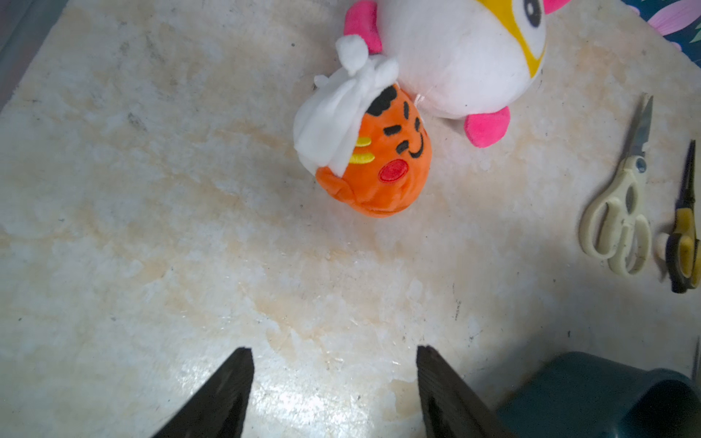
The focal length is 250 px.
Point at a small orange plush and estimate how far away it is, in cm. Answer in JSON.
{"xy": [380, 184], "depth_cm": 14.5}
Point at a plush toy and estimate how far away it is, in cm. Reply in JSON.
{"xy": [361, 137], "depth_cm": 13.7}
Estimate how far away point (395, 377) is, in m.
0.196
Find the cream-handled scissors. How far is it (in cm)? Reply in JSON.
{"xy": [624, 227], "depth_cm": 25.1}
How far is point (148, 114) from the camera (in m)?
0.167
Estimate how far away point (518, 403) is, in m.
0.207
